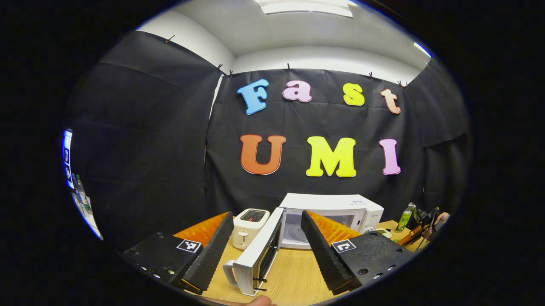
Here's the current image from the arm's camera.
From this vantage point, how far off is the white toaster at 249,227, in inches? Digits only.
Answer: 16.2
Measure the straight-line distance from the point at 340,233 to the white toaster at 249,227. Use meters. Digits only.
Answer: 0.413
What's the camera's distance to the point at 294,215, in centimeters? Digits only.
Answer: 41.7
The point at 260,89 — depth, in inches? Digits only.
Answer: 38.5
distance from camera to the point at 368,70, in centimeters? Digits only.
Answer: 102.4
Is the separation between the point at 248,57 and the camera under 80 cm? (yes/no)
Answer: No.
